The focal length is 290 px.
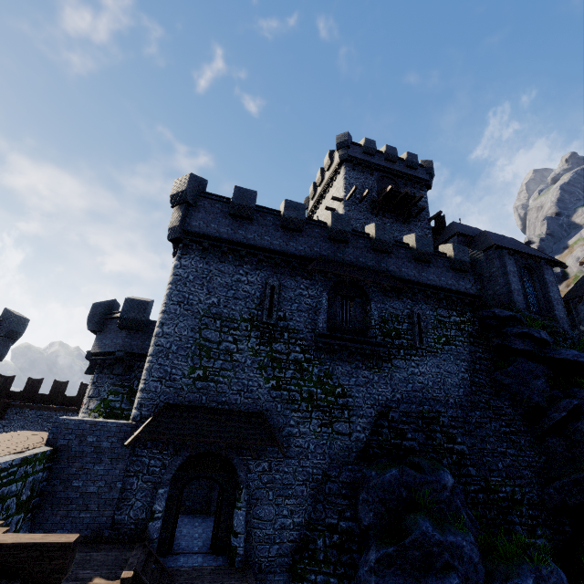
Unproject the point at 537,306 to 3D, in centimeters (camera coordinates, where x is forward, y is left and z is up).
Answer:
(2205, -1850, -107)

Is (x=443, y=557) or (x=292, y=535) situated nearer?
(x=443, y=557)

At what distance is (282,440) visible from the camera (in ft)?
44.3

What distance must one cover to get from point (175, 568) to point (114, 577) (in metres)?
3.18

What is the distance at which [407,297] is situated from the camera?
18.5 metres

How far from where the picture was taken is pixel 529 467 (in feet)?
51.8

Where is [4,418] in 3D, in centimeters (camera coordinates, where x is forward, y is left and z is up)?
(2230, 2198, -965)

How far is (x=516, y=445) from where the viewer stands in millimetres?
16141

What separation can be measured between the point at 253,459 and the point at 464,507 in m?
9.76

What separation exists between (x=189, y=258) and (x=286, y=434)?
10005 millimetres

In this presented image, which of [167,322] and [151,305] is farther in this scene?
[151,305]

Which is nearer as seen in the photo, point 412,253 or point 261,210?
point 261,210

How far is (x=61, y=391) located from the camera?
24.7m

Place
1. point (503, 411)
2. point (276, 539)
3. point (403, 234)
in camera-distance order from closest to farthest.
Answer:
point (276, 539) → point (503, 411) → point (403, 234)

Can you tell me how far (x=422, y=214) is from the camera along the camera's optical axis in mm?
29984

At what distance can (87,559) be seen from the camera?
9.14 m

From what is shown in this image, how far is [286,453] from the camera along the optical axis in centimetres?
1241

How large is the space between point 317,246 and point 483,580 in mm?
15638

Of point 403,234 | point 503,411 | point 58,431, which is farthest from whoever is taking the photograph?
point 403,234

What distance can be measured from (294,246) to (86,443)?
13.1m

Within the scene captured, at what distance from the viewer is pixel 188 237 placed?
15414 millimetres

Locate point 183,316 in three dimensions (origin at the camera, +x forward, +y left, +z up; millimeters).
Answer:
(14234, 5271, -1179)

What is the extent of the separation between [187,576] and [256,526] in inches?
113
